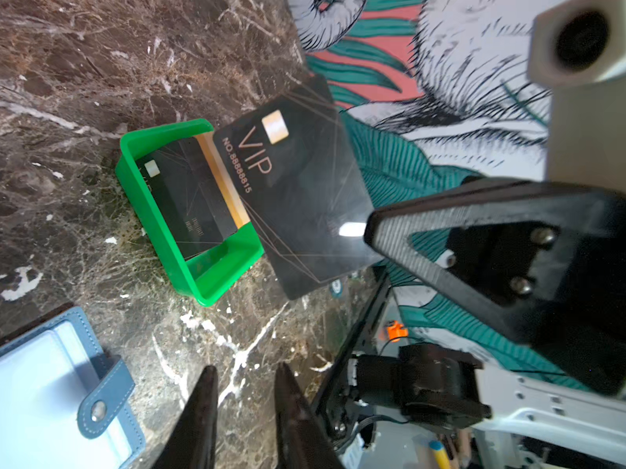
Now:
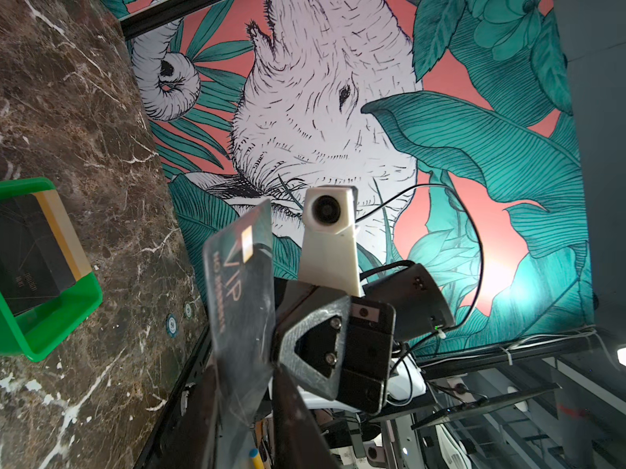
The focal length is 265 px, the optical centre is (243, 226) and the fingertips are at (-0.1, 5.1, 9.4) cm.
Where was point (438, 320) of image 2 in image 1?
out of view
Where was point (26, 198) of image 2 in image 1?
[189, 141]
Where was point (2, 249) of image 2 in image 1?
[175, 194]
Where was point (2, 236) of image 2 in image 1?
[173, 182]
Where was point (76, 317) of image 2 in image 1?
[240, 265]
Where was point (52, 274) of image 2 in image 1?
[215, 220]
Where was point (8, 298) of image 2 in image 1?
[179, 241]
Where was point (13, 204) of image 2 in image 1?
[178, 147]
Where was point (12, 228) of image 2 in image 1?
[180, 173]
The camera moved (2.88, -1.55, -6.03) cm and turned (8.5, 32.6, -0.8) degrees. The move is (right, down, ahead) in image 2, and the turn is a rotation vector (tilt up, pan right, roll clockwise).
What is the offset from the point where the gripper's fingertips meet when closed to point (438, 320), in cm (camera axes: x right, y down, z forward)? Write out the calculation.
In image 1: out of view, so can't triangulate
Depth ~ 22.4 cm
Right of the camera ~ 16.5 cm
Down from the camera ~ 7.5 cm
Offset = (right, down, depth) - fingertips = (16.5, 7.5, 22.4) - (-0.1, 5.1, 9.4) = (16.6, 2.4, 13.0) cm
Between the fingers? no
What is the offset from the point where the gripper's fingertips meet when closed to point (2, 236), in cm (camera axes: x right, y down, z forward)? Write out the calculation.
In image 1: (173, 182)
Lens distortion: small
Corrected for the turn = (173, 182) rotated by (-8.5, -32.6, 0.8) degrees = (-41, 210)
Parallax in x = -41 - 2 = -43 px
Pixels from centre = -41 - 243 = -284 px
Depth = (focal length * move right - pixels from centre * move ahead) / parallax = (265 * 2.88 - (-284) * (-6.03)) / (-43) = (763.2 - 1712.52) / (-43) = -949.32 / (-43) = 22.1 cm
Right of the camera = (x - centre x) * depth / focal length = (2 - 243) * 22.1 / 265 = -20.1 cm
Down from the camera = (y - centre y) * depth / focal length = (236 - 226) * 22.1 / 265 = 0.8 cm
Offset = (right, down, depth) - fingertips = (-20.1, 0.8, 22.1) - (-0.1, 5.1, 9.4) = (-20.0, -4.3, 12.7) cm
Between the fingers? no
